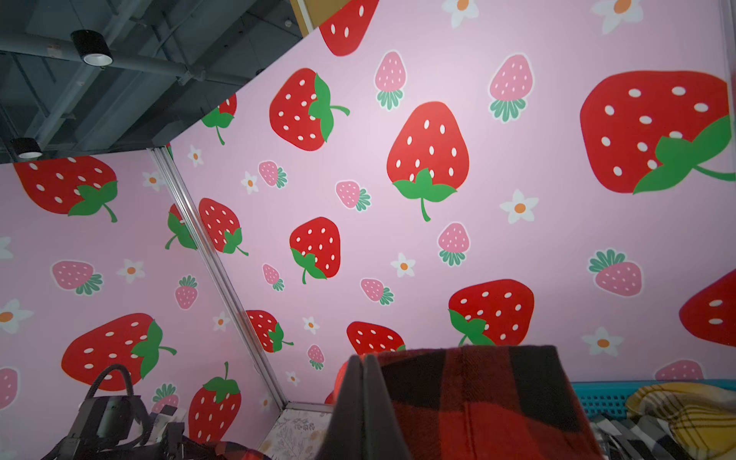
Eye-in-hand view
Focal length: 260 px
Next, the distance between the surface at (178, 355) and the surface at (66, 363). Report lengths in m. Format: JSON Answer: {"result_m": 0.228}
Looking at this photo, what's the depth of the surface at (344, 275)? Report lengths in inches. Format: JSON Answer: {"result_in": 28.2}
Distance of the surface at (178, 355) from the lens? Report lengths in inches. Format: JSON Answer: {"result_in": 29.7}
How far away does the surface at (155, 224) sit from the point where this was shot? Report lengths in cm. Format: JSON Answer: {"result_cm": 78.0}
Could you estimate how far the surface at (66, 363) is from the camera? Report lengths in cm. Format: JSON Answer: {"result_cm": 57.5}
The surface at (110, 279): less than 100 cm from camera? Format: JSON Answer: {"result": true}
